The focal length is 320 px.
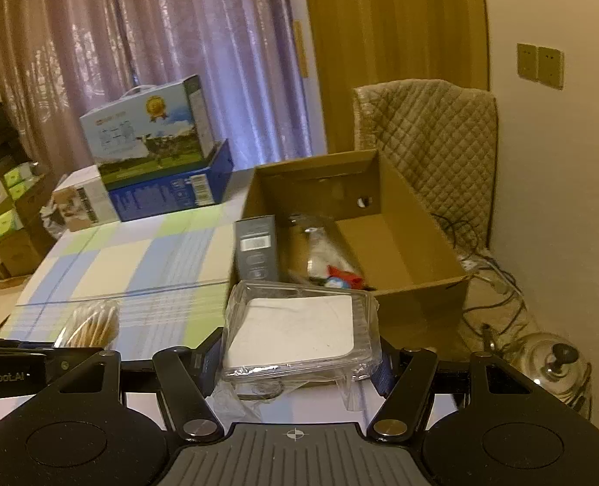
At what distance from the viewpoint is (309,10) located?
65.2cm

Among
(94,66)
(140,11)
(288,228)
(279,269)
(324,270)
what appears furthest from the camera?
(94,66)

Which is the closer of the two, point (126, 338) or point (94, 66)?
point (126, 338)

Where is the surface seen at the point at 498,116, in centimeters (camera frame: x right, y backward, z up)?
(56.7, -75.6, 36.8)

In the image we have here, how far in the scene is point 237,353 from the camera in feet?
0.381

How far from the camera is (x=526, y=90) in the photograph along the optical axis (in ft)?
1.958

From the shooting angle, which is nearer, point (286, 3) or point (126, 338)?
point (126, 338)

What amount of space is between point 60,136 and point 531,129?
2.231 metres

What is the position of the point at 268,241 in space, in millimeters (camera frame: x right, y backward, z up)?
(-31, -328, 1)

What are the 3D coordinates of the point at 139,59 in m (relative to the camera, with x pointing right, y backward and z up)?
(-0.811, -1.333, 0.953)

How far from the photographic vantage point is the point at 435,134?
0.782 metres

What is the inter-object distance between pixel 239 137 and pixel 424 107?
1.111 m

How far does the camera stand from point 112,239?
26.81 inches

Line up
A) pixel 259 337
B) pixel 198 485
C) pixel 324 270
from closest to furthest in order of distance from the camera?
pixel 198 485 → pixel 259 337 → pixel 324 270

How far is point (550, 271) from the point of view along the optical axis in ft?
2.081

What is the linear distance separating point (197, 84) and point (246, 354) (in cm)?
70.3

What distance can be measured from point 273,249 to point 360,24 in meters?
0.682

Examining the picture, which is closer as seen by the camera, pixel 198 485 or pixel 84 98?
pixel 198 485

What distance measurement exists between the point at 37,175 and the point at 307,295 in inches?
70.90

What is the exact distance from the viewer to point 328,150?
869 millimetres

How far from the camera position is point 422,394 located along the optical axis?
68 mm

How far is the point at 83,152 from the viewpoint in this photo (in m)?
1.588

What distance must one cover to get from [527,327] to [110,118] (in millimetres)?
1121
